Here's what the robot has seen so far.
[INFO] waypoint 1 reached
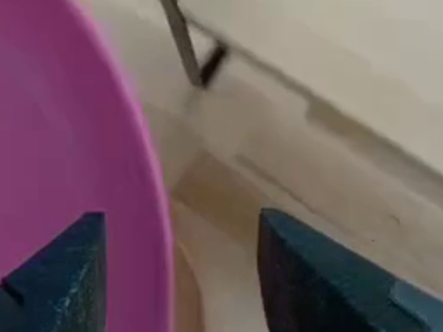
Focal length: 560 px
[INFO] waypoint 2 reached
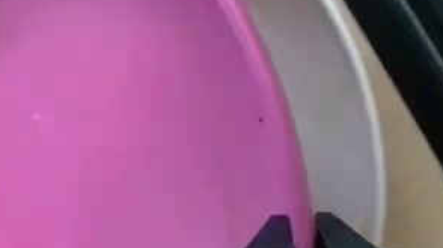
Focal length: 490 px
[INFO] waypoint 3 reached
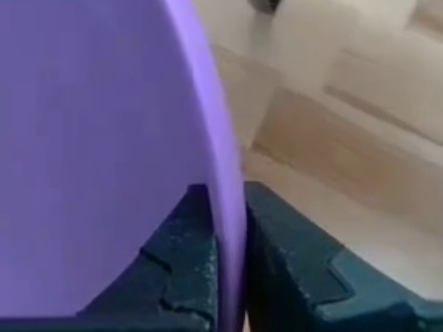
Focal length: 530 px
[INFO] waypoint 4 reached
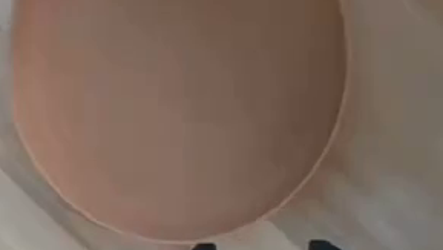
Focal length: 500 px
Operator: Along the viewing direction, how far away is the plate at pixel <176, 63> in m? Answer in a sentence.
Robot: The plate at pixel <176, 63> sits about 0.279 meters away.
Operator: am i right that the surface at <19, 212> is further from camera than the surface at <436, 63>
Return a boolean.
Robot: true
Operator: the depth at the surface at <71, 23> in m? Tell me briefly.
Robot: Somewhere near 0.291 meters.
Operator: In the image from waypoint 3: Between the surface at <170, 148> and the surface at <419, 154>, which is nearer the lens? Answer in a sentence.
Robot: Pretty sure it's the surface at <170, 148>.
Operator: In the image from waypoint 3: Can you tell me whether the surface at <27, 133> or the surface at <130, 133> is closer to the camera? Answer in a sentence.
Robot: Pretty sure it's the surface at <130, 133>.
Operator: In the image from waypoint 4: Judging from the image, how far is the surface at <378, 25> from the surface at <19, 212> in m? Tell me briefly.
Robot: Somewhere around 0.235 meters.
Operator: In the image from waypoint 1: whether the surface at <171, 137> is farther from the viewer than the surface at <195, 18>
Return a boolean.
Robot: true
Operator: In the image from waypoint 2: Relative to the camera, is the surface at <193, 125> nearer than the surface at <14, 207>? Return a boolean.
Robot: true
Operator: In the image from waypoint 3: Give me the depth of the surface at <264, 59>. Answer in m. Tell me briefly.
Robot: Depth: 0.285 meters.
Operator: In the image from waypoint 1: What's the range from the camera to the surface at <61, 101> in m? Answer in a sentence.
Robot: It's roughly 0.149 meters from the lens.
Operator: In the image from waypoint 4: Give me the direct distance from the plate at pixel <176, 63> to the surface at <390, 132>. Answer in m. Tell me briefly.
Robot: Around 0.119 meters, point to point.
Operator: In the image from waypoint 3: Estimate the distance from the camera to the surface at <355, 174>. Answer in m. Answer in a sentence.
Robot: Its depth is about 0.283 meters.
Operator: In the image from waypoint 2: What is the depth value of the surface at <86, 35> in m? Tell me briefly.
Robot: Approximately 0.148 meters.
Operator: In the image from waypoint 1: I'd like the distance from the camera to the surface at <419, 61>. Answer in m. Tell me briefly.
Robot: Estimated at 0.236 meters.
